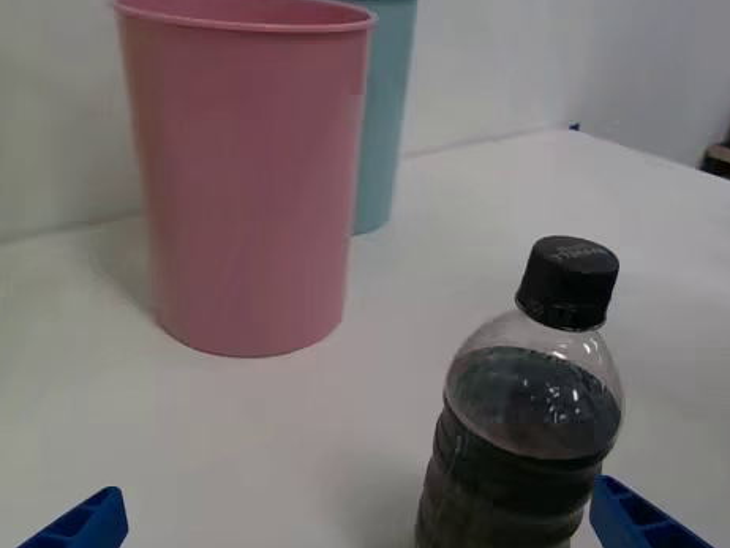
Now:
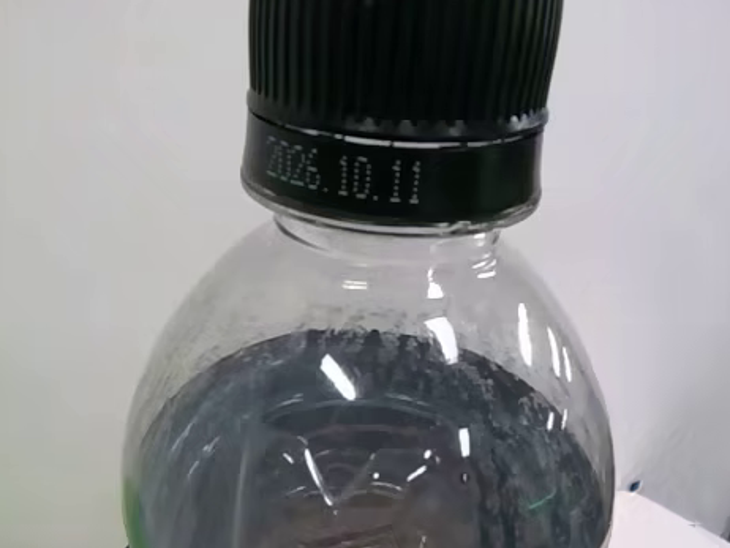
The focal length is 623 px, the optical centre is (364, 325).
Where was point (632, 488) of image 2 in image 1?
[573, 128]
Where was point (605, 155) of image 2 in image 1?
out of view
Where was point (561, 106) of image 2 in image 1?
out of view
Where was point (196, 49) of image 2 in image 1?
out of view
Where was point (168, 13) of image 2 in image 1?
out of view
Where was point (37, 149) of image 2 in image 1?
out of view
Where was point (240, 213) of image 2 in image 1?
out of view
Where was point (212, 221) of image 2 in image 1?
out of view
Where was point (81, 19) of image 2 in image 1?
out of view
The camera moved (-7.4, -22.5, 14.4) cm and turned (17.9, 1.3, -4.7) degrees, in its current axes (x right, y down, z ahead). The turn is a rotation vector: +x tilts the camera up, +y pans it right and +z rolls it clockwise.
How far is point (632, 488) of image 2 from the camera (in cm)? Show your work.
Same point in image 1: (573, 128)
Lens distortion: small
Corrected for the turn = (573, 128) rotated by (-17.9, -1.3, 4.7) degrees = (556, 345)
Shift in y = 345 - 488 = -143 px
Pixels from centre = 345 - 325 = 20 px
Depth = (focal length × move down - pixels from centre × move ahead) / shift = (623 × (-22.5) - 20 × 14.4) / (-143) = (-14017.5 - 288) / (-143) = -14305.5 / (-143) = 100.0 cm
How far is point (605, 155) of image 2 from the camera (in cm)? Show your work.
Same point in image 1: out of view, so can't triangulate
Depth by eye ≈ 63.9 cm
